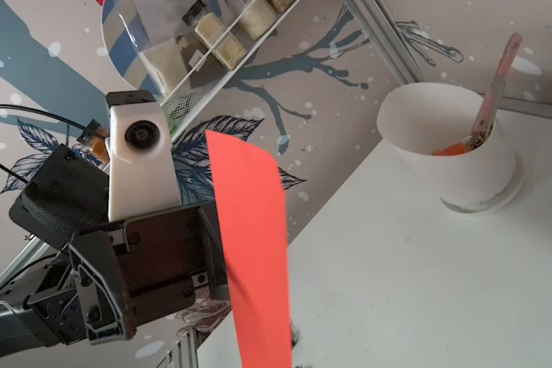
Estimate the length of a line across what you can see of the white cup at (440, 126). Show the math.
True size ~ 19.9 cm
Edges: (404, 85), (507, 202)
Size in the image = sqrt((507 - 404)**2 + (202 - 85)**2) = 156 px
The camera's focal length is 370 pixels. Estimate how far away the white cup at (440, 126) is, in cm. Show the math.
Depth = focal length * true size / size in the image = 370 * 19.9 / 156 = 47.2 cm
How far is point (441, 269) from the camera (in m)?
0.51
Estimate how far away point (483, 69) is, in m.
0.66
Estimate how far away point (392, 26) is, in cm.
77.5
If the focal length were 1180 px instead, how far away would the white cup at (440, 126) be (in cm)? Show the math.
Depth = focal length * true size / size in the image = 1180 * 19.9 / 156 = 150.5 cm
